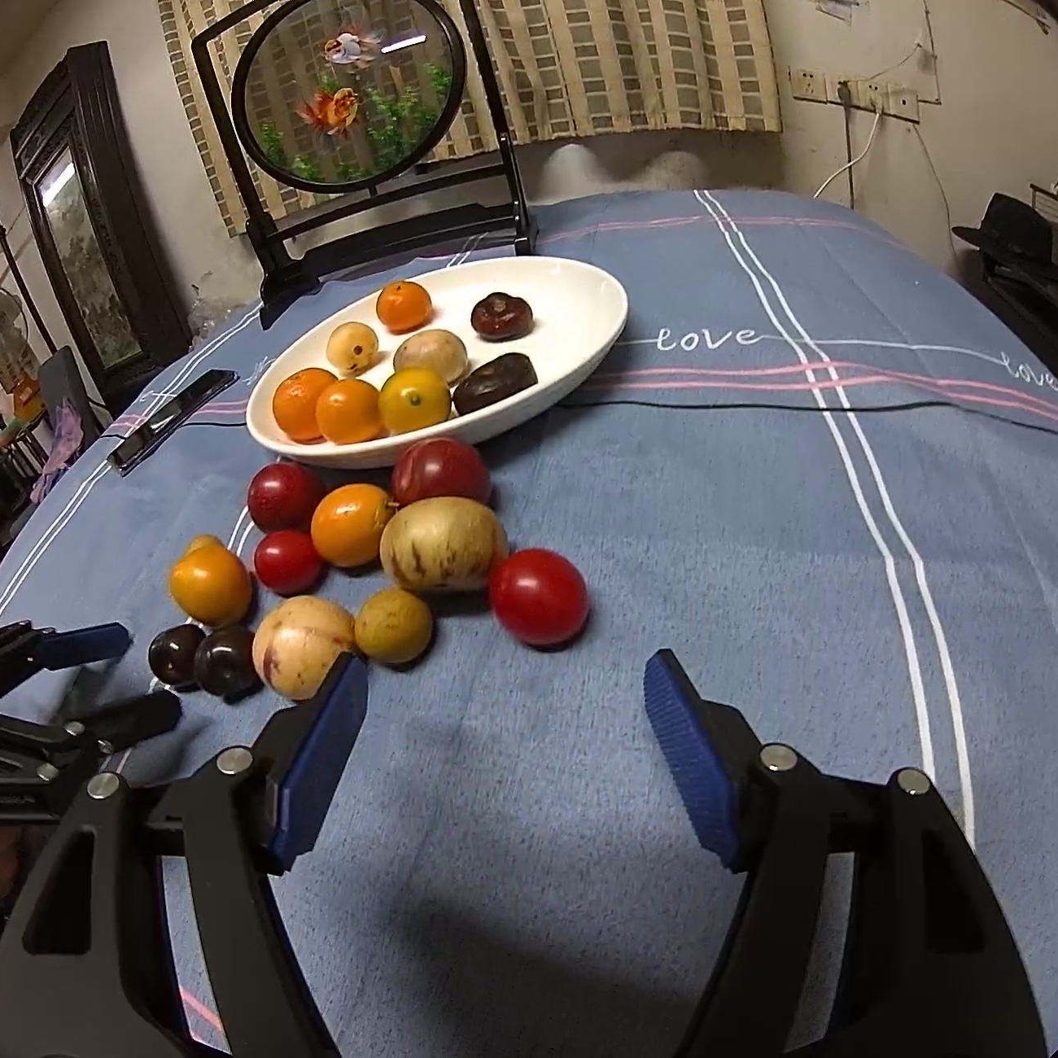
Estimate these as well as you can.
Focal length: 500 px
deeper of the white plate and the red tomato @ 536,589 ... The white plate.
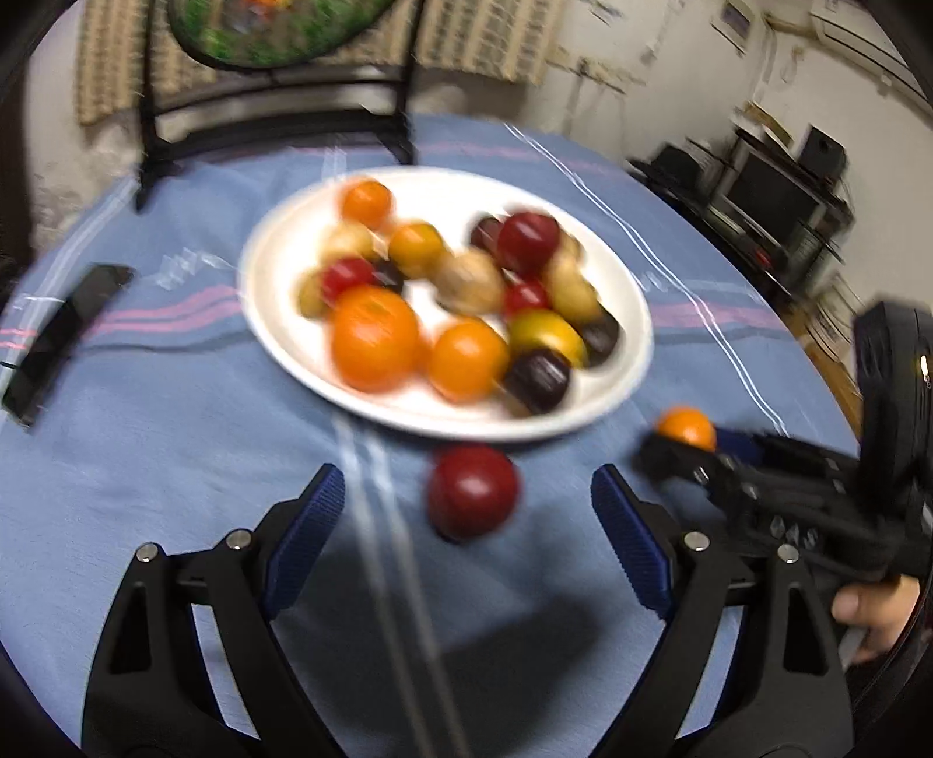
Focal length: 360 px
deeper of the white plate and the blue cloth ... The white plate.
